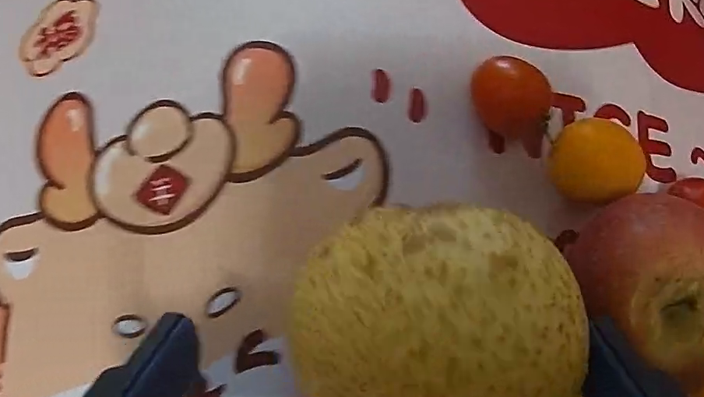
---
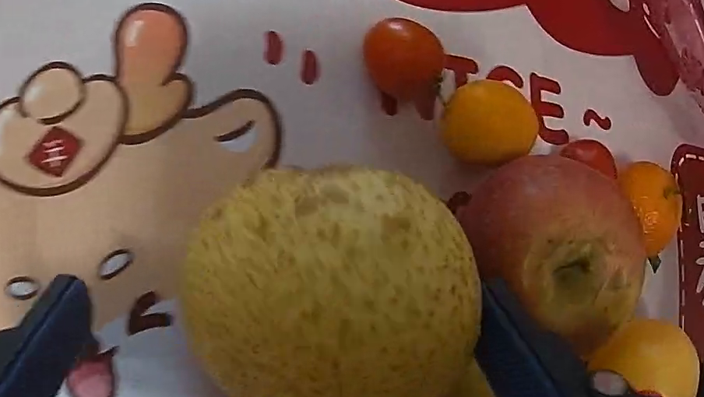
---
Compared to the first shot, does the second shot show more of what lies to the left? No.
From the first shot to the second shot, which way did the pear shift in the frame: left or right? Left.
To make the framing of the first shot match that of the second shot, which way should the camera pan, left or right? Right.
